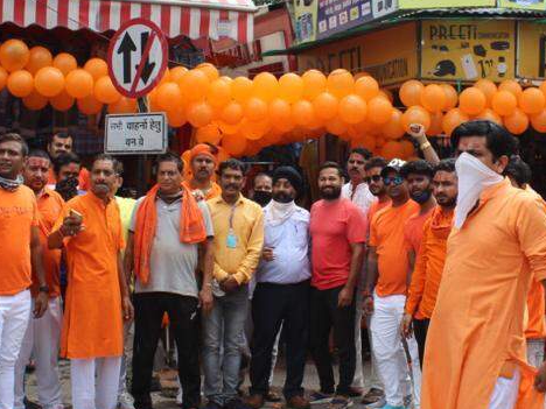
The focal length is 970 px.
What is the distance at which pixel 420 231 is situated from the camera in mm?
6550

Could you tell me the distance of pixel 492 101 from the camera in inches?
384

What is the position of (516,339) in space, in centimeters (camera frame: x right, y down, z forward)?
(96, 53, 380)

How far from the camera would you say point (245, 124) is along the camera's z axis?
948cm

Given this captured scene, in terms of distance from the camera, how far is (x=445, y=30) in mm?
10441

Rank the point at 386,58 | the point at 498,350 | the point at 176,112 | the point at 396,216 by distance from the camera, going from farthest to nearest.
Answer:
1. the point at 386,58
2. the point at 176,112
3. the point at 396,216
4. the point at 498,350

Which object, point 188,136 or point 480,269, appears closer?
point 480,269

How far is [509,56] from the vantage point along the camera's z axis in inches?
411

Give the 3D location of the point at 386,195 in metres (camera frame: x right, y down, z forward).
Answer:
(0.89, -0.07, 7.55)

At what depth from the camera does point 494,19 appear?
34.1 feet

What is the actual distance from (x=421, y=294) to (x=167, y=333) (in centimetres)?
326

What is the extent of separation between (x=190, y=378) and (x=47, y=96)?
3511 millimetres

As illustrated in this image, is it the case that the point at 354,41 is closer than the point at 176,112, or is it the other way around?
the point at 176,112

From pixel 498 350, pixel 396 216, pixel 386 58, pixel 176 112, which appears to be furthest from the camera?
pixel 386 58

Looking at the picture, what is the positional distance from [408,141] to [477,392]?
6652 millimetres

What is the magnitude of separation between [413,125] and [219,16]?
8.85 feet

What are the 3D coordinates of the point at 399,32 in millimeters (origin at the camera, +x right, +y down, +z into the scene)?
(1441, -1967, 10895)

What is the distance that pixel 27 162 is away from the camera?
7.22m

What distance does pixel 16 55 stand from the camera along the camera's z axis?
365 inches

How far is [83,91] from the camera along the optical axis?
9.29 metres

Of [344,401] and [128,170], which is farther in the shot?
[128,170]

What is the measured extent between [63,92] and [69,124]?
167cm

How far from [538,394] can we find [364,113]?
5.71 meters
